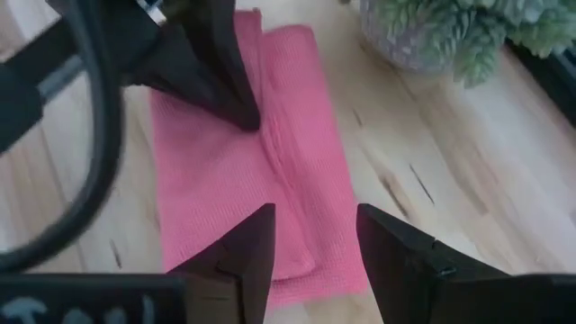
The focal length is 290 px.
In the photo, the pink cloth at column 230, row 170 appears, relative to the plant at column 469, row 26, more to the left.
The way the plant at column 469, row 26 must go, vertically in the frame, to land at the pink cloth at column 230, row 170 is down.
